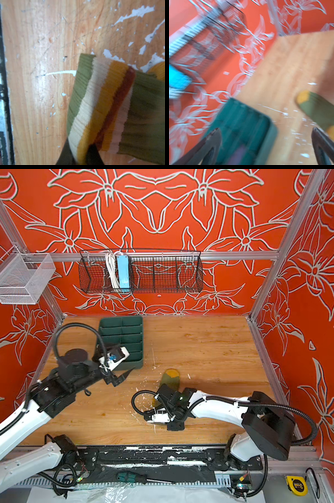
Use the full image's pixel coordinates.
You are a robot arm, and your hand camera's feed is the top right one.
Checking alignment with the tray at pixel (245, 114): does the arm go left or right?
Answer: left
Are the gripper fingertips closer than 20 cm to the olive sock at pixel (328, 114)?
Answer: nope
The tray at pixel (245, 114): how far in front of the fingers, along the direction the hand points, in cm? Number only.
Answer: 25.1
